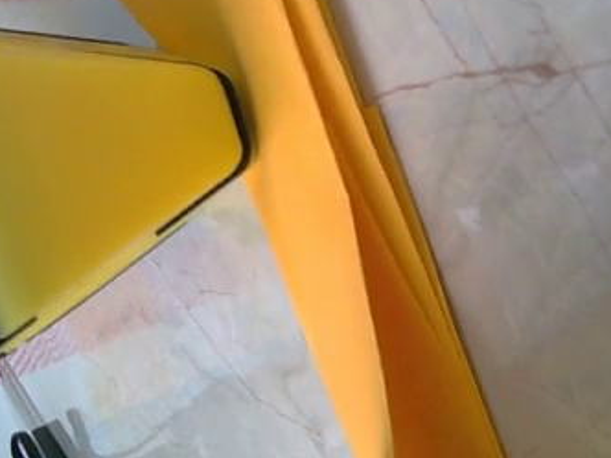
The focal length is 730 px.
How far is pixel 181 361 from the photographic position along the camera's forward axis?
188 mm

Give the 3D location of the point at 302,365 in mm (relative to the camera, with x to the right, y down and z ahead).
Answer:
(0, 24, 126)

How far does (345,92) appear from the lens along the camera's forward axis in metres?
0.08

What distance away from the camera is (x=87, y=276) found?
0.305 feet

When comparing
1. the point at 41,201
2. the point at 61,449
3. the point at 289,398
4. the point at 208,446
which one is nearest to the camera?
the point at 41,201

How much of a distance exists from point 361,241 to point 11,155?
0.04 m

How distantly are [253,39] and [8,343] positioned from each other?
4.8cm

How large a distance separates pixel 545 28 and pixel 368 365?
0.05 meters

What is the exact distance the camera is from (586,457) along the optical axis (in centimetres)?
7.2

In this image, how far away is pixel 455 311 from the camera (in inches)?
3.29

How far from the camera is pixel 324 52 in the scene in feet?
0.28

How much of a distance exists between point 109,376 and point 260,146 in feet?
0.64

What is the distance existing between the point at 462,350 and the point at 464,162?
0.02 m

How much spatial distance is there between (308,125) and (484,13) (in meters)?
0.03

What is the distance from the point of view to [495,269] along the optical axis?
0.247ft

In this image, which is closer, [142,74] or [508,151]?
[508,151]

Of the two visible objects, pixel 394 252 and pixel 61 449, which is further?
pixel 61 449

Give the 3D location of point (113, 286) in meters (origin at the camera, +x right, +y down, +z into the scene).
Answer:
(-0.057, 0.017, 0.223)

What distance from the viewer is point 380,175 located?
0.08 meters

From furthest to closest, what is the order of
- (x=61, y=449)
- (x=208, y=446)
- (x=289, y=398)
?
(x=61, y=449)
(x=208, y=446)
(x=289, y=398)

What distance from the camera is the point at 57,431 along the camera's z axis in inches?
19.27

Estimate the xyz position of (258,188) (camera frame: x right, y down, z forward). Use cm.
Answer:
(-0.7, -0.6, 11.0)

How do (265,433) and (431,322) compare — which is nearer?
(431,322)
